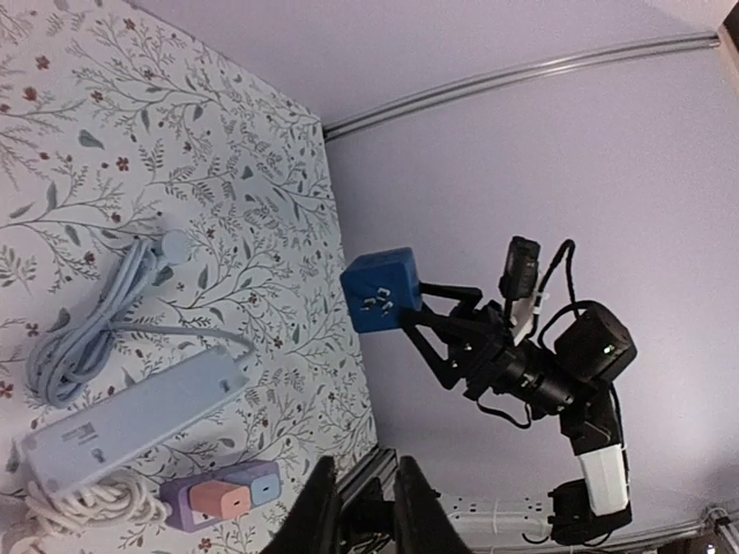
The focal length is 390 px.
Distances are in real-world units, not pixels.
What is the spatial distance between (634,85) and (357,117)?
61.7 cm

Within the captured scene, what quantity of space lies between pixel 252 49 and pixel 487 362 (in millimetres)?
554

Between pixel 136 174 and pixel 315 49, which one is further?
pixel 315 49

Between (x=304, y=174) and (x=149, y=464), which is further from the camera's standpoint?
(x=304, y=174)

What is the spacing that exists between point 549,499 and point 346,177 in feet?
2.48

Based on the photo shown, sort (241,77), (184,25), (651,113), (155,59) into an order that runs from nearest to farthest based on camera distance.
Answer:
(155,59) → (184,25) → (241,77) → (651,113)

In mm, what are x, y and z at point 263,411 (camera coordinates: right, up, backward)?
(-133, -183, -481)

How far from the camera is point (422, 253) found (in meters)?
0.81

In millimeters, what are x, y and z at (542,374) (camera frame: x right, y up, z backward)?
(172, -101, -350)

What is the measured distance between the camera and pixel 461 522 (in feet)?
1.71

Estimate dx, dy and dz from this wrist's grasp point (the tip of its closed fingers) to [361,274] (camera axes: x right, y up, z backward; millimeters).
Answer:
(-4, 50, -249)

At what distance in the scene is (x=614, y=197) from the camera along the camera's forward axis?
0.66m

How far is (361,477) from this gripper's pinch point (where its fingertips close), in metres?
0.69

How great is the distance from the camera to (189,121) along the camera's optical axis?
448 mm

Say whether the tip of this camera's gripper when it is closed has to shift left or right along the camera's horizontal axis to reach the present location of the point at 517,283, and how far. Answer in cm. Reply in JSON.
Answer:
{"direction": "right", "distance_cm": 13.3}

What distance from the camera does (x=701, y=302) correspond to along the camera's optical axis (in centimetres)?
57.9

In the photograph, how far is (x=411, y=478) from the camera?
8.0 centimetres

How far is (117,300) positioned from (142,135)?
0.19m

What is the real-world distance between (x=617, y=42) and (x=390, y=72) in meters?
0.49

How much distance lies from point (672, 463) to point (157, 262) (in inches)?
38.22

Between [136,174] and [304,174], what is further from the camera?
[304,174]

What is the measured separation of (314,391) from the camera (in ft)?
1.96

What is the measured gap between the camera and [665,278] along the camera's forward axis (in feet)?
2.01

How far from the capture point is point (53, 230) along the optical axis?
0.877ft

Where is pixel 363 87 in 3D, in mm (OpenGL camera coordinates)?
(-5, 366, -726)

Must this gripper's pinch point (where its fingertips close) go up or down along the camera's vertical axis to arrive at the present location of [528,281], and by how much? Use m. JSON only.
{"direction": "up", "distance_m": 0.044}

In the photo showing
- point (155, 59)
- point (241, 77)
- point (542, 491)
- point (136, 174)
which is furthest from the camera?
point (542, 491)
